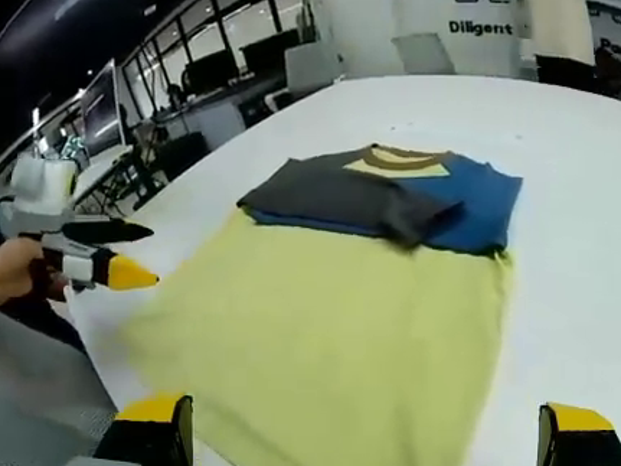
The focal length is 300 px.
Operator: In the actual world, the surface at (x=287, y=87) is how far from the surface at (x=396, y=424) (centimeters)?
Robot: 252 centimetres.
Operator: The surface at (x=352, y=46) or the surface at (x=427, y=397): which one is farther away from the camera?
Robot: The surface at (x=352, y=46).
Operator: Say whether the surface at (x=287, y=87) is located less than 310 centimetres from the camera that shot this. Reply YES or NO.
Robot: YES.
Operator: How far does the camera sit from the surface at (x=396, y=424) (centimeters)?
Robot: 15 centimetres.
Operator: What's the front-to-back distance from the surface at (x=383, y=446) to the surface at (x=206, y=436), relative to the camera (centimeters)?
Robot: 4 centimetres.
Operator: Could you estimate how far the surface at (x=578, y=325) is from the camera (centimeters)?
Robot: 15 centimetres.
